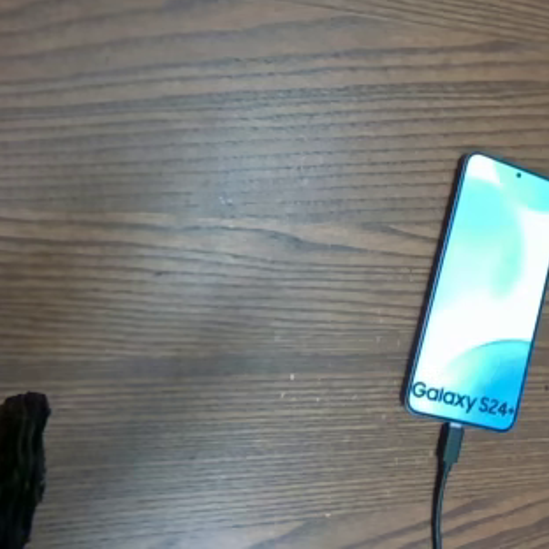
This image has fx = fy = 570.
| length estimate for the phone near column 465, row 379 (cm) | 15.6 |
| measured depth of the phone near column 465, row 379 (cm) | 33.2 |
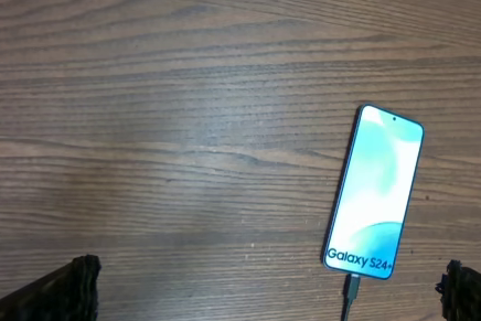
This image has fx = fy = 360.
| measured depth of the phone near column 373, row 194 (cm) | 33.9 |
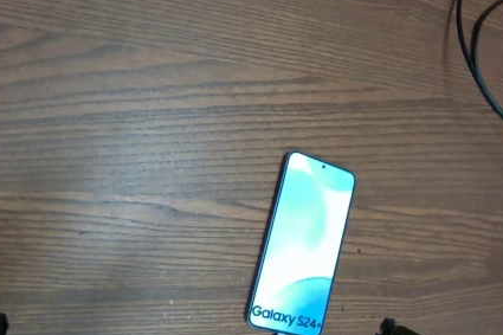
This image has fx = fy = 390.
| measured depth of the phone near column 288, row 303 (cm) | 33.2 |
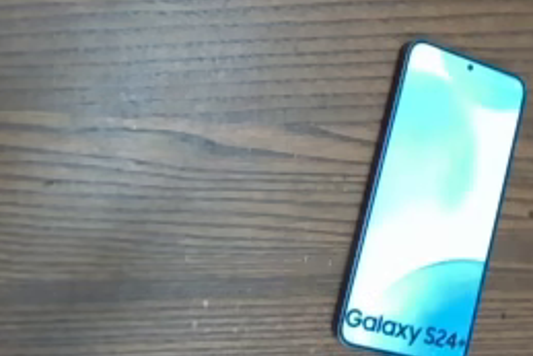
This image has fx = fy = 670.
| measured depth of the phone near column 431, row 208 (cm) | 33.9 |
